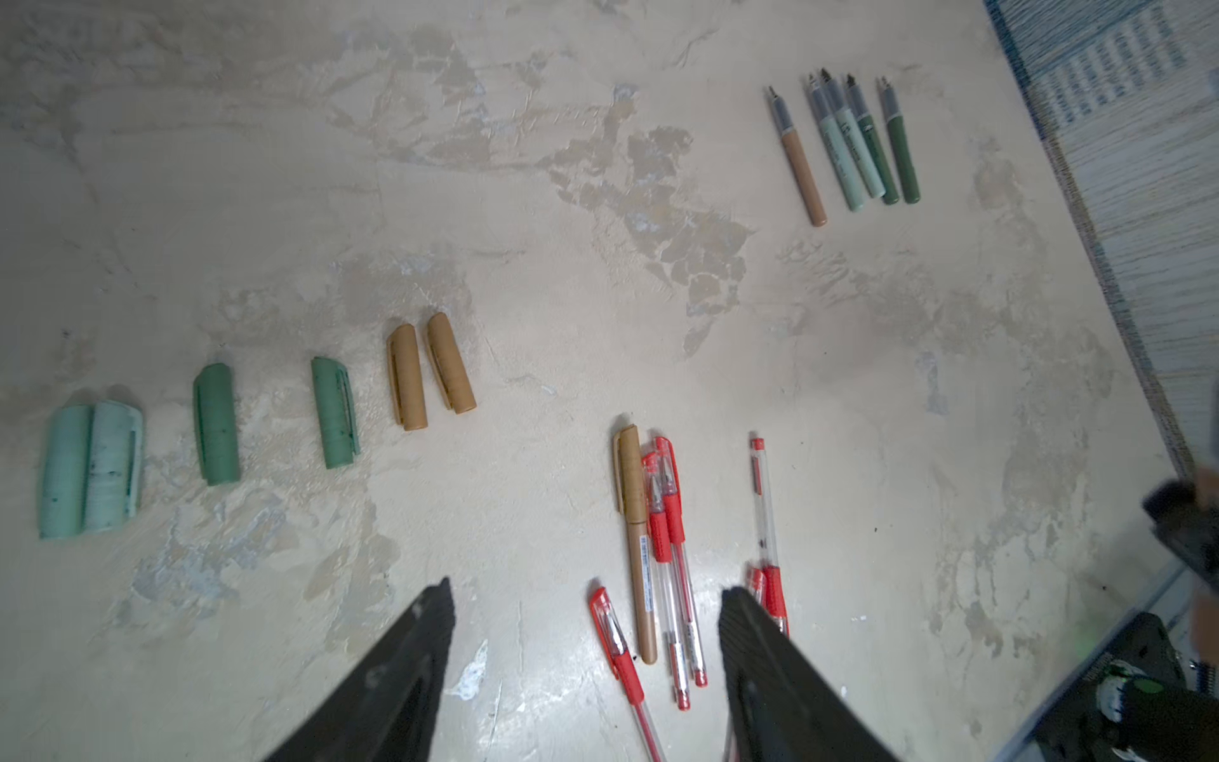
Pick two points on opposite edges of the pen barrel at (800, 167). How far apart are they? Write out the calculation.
True size ≈ 8.1 cm
Edges: (787, 132), (821, 225)
Apparent size = sqrt((821 - 787)^2 + (225 - 132)^2) = 99 px
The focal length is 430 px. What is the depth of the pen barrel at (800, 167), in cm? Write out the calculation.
Depth = focal length * true size / apparent size = 430 * 8.1 / 99 = 35.2 cm
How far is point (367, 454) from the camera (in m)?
0.25
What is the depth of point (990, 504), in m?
0.39
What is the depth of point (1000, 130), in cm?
47.8
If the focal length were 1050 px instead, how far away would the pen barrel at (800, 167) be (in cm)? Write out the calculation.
Depth = focal length * true size / apparent size = 1050 * 8.1 / 99 = 85.9 cm
